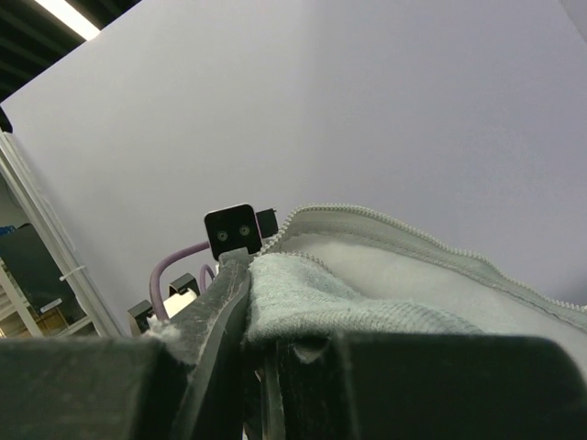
sensor-to-strip light located at (67, 17) distance ... 99.8 inches
point (106, 233) observed depth ... 30.6 inches
point (368, 105) observed depth ... 29.4 inches
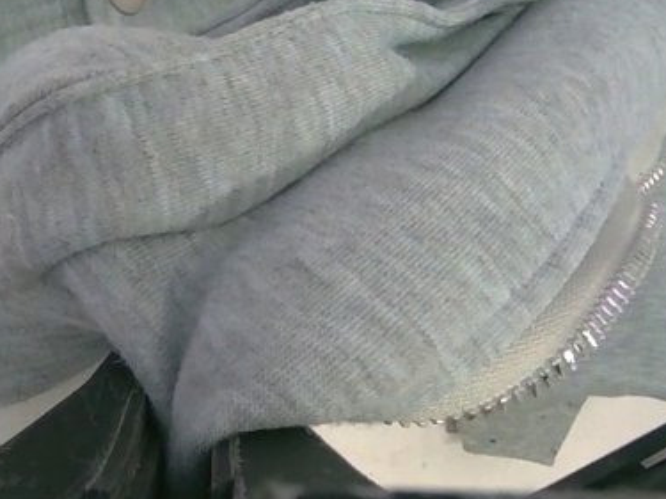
sensor-to-point (489, 350) distance ... 4.4 inches
point (146, 285) observed depth ... 4.8 inches
point (469, 270) observed depth ... 4.4 inches
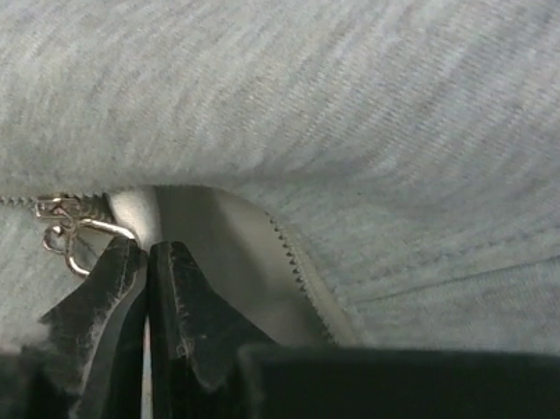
sensor-to-point (374, 321) distance ... 5.6 inches
point (47, 164) observed depth ... 5.2 inches
point (66, 351) observed depth ... 3.0 inches
